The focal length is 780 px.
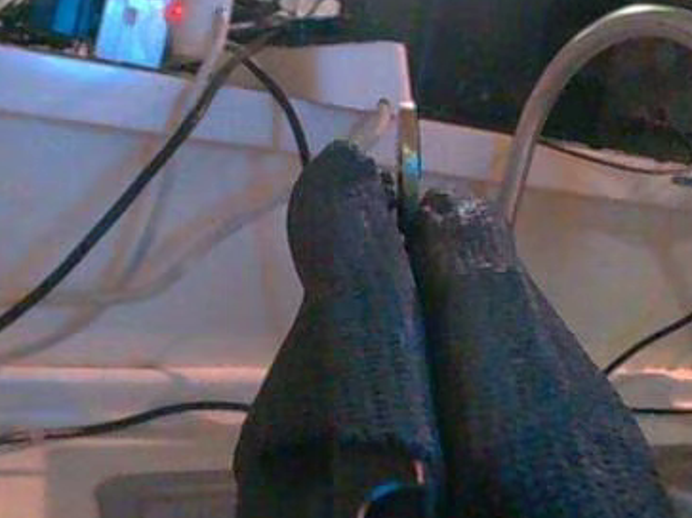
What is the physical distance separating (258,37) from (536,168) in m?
0.24

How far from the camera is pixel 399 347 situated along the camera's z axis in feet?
0.22

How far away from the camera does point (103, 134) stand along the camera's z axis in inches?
18.04

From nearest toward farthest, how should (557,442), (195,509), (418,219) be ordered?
(557,442) < (418,219) < (195,509)

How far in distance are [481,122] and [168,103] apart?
296 millimetres

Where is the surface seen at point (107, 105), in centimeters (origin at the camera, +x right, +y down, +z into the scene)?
(-14.1, -9.0, 44.9)

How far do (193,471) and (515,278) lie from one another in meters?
0.44

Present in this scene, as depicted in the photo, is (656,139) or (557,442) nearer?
(557,442)

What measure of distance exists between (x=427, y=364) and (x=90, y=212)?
0.43 meters

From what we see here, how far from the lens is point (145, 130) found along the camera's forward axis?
0.46m

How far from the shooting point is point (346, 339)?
6.6cm

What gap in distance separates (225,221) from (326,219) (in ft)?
1.43

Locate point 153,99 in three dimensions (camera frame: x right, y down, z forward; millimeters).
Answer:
(-116, -95, 458)

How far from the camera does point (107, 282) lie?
492 millimetres

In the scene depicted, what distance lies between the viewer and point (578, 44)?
1.565ft

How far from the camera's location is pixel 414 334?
0.227ft

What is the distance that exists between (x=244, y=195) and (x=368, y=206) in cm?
43.4

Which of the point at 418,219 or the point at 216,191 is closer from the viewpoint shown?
the point at 418,219

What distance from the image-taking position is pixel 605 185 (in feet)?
2.06

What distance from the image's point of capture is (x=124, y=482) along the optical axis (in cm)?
46.3

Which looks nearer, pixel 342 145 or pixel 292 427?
pixel 292 427

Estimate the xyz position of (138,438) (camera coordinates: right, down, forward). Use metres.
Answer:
(-0.134, 0.116, 0.511)

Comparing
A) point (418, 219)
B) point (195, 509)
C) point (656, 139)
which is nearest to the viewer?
point (418, 219)
